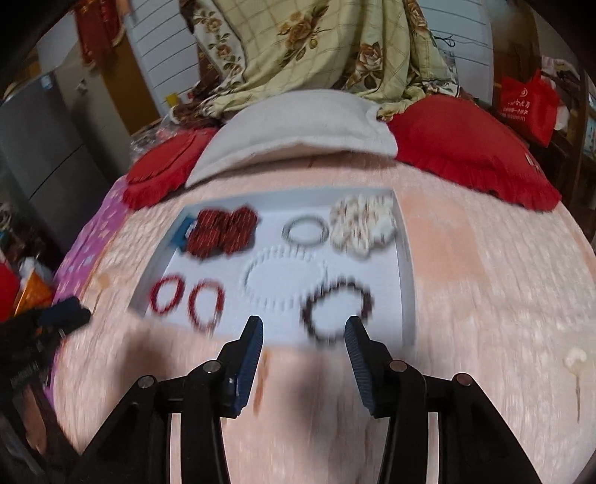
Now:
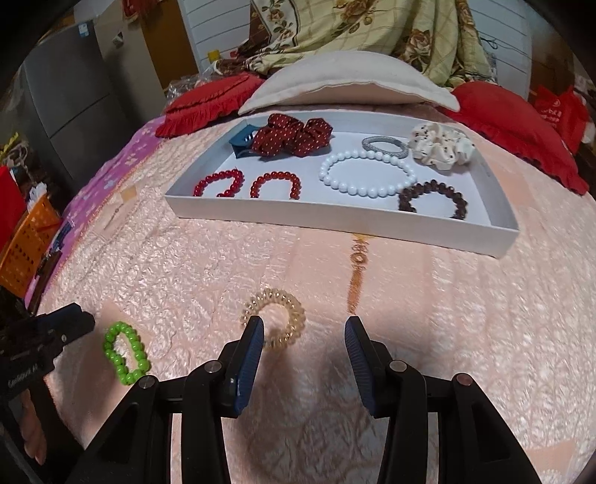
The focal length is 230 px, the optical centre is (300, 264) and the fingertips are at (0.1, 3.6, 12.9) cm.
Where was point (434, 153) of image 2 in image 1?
[349, 241]
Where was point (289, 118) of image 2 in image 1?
[215, 214]
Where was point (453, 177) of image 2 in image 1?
[372, 260]
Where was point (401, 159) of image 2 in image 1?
[316, 251]
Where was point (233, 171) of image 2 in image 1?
[177, 275]
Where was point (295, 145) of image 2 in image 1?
[221, 246]
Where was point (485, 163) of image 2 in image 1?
[407, 242]
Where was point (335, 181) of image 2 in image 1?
[251, 292]
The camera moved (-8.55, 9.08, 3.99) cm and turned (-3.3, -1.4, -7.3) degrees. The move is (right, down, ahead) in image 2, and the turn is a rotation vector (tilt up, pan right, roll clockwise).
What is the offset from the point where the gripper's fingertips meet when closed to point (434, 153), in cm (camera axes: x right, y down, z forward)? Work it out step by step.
In image 1: (349, 241)
Lens distortion: too large to triangulate
Estimated depth ≈ 19.9 cm
Right of the camera ≈ 14.7 cm
Down from the camera ≈ -12.2 cm
From the fingertips = (right, down, depth) - fingertips = (14.7, -12.2, 19.9) - (0.1, 3.6, 12.9) = (14.6, -15.8, 7.0) cm
Between the fingers? no
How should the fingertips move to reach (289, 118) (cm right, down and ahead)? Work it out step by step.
In image 1: (215, 214)
Lens distortion: too large to triangulate
Estimated depth ≈ 25.8 cm
Right of the camera ≈ -1.4 cm
Down from the camera ≈ -19.1 cm
From the fingertips = (right, down, depth) - fingertips = (-1.4, -19.1, 25.8) - (0.1, 3.6, 12.9) = (-1.5, -22.7, 12.9) cm
Between the fingers? no
